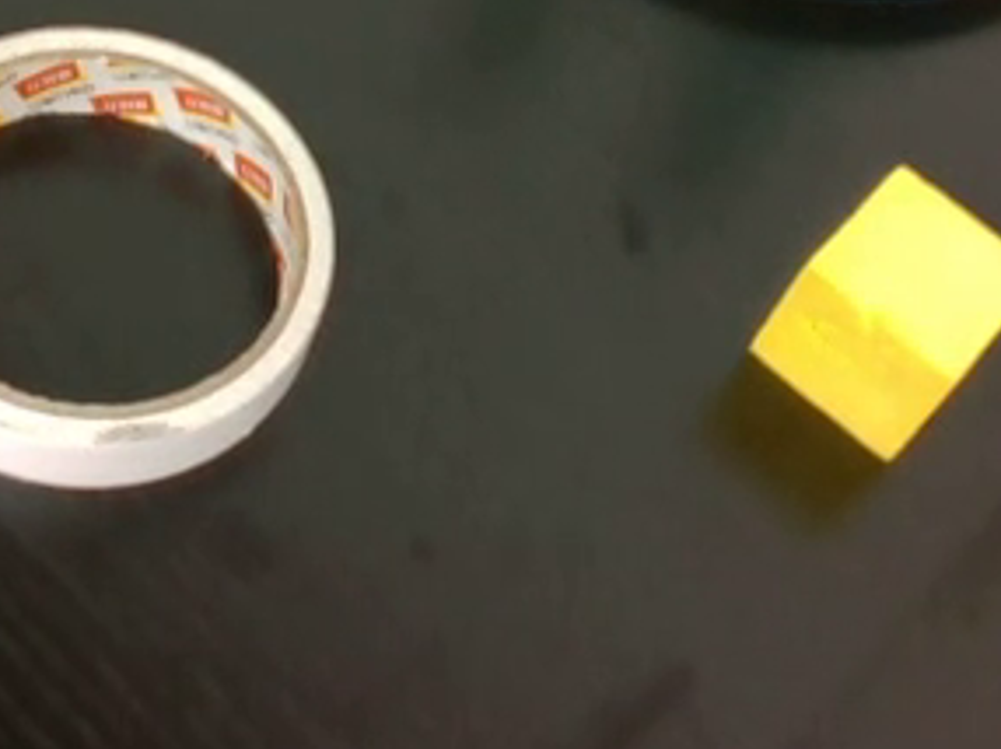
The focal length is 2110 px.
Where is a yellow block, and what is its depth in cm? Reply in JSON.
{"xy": [915, 288], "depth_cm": 37.0}
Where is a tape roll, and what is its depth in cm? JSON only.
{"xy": [43, 75], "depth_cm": 37.4}
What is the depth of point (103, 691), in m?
0.330
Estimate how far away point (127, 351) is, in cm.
36.3
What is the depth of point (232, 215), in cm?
38.1
